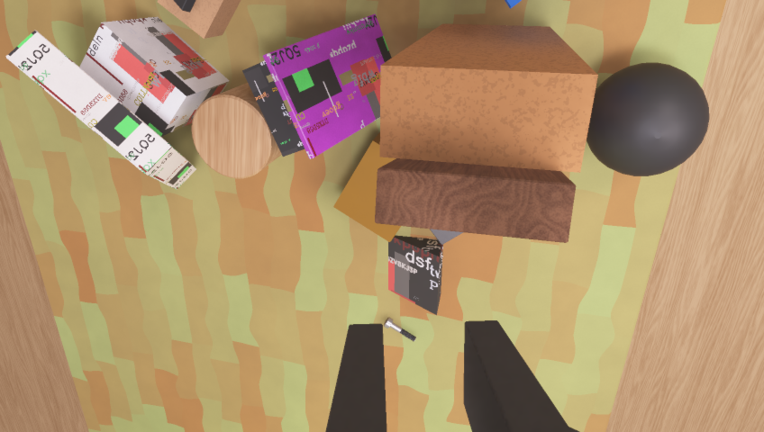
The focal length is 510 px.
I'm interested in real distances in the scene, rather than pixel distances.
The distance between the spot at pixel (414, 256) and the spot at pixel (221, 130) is 7 in.
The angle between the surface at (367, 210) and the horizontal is 0 degrees.
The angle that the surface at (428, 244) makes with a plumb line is 0 degrees.
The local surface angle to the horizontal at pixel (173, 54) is 90 degrees.
